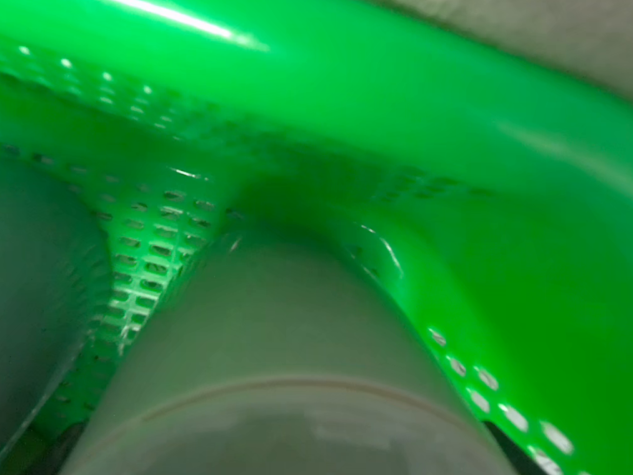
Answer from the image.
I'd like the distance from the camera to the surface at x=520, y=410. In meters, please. about 0.127 metres
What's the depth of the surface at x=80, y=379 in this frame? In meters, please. about 0.162 metres
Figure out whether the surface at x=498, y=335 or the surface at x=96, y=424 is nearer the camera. the surface at x=96, y=424
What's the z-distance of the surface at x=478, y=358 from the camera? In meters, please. about 0.141 metres
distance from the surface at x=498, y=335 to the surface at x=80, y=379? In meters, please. about 0.153 metres
